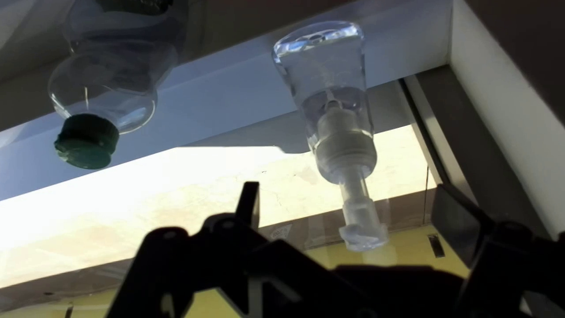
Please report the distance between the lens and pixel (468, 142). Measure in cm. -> roughly 28.0 cm
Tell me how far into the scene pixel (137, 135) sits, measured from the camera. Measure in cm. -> roughly 38.0 cm
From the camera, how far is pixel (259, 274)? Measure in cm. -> roughly 9.1 cm
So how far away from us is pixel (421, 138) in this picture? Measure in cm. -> roughly 37.5 cm
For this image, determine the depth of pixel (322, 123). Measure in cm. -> roughly 23.9 cm
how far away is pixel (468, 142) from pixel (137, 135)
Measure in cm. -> roughly 34.6 cm
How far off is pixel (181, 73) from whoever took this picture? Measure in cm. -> roughly 30.3 cm
